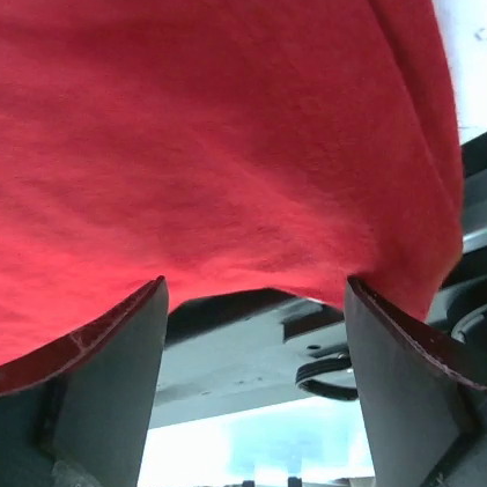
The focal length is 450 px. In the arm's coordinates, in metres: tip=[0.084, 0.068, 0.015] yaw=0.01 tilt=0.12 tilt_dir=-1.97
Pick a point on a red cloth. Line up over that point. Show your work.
Red cloth: pixel (222, 119)
Spot straight below the gripper: (255, 277)
Gap right in the picture ≈ -0.006 m
Gap up in the picture ≈ 0.066 m
Picture right, in the arm's axes = (cos(yaw), sin(yaw)) = (cos(0.01), sin(0.01)) = (1.000, 0.010)
Picture up, in the arm's axes = (-sin(yaw), cos(yaw)) = (-0.010, 1.000)
Move = gap right · picture right + gap up · picture up = -0.006 · (1.000, 0.010) + 0.066 · (-0.010, 1.000) = (-0.007, 0.066) m
New position = tip + move = (0.084, 0.068) + (-0.007, 0.066) = (0.077, 0.134) m
Distance to move = √((-0.007)² + 0.066²) = 0.066 m
Lined up to begin with (within 0.02 m)? 0.066 ≥ 0.02, so no
